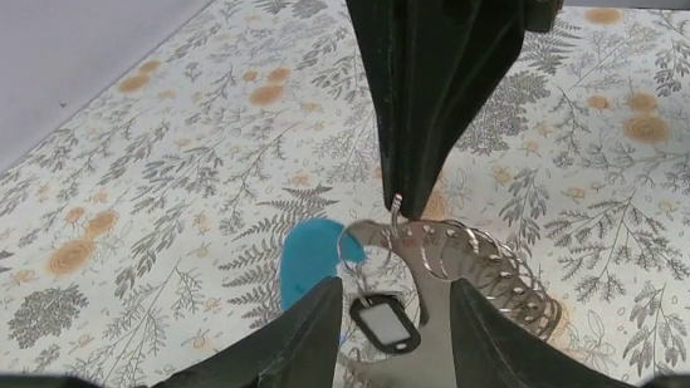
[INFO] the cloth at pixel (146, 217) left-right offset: left 236 mm
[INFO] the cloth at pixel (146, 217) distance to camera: 451 mm
